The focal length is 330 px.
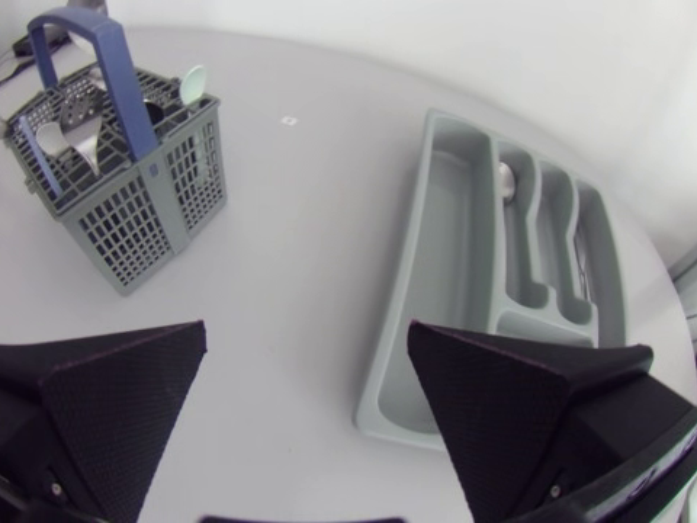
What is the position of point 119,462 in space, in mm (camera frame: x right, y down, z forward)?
(-45, 43, 46)

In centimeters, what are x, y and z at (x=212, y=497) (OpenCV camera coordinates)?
(-9.1, 17.2, 17.8)

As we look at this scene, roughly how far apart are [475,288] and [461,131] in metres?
0.205

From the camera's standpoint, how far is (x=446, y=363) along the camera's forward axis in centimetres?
8.2

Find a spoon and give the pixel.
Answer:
(506, 180)

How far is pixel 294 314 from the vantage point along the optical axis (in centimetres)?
26.6

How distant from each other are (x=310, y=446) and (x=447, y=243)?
0.762 feet

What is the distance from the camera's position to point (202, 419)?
208 mm

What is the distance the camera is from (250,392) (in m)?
0.226

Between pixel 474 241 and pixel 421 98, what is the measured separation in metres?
0.303

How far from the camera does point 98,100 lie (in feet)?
0.627

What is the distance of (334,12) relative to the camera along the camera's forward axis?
488mm

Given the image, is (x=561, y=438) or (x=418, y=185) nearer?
(x=561, y=438)

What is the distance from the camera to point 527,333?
0.862 feet

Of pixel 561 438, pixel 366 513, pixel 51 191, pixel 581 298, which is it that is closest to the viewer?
pixel 561 438

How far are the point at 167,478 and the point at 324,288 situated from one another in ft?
0.674

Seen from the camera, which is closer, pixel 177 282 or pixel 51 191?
pixel 51 191

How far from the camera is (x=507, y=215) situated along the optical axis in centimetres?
37.2
